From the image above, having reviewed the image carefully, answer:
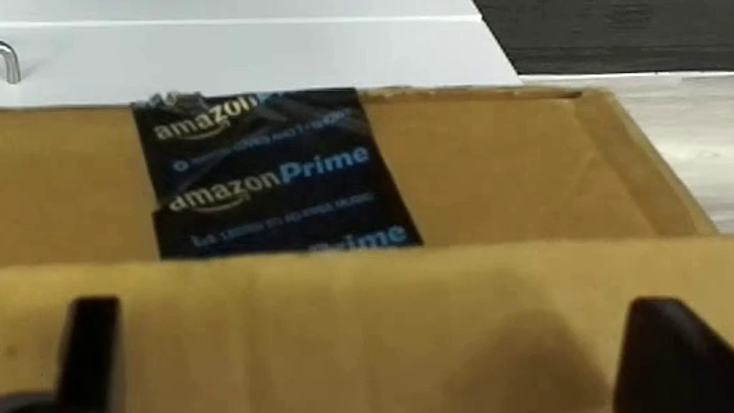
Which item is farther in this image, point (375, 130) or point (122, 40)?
point (122, 40)

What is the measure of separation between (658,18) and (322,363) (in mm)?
1415

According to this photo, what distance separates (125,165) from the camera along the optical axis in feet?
0.901

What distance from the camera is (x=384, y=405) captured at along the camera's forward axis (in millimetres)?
178

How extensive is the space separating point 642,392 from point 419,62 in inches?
21.89

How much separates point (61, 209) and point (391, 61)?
46.9 centimetres

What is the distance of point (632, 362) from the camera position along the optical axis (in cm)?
16.9

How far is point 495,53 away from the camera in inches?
28.73

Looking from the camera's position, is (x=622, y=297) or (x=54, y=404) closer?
(x=54, y=404)

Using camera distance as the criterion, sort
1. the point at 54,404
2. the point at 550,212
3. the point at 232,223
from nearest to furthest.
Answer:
the point at 54,404 → the point at 232,223 → the point at 550,212

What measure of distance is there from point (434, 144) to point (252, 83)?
378 mm

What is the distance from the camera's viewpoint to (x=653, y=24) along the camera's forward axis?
1.510 meters

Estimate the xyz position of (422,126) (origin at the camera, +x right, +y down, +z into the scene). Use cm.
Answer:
(1.5, -2.4, 30.8)

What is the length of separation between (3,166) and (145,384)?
121mm

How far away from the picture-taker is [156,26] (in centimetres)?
70.2

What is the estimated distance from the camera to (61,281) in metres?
0.176

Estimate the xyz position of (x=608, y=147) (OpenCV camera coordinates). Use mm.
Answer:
(69, -17, 314)

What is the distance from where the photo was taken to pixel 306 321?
0.182 m

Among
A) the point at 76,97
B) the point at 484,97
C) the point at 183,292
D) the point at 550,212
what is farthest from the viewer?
the point at 76,97

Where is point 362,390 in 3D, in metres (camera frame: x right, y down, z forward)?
(-0.001, 0.032, 0.178)

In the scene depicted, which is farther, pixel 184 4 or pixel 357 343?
pixel 184 4

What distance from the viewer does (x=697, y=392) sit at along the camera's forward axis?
0.148 m

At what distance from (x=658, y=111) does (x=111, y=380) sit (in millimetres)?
1562
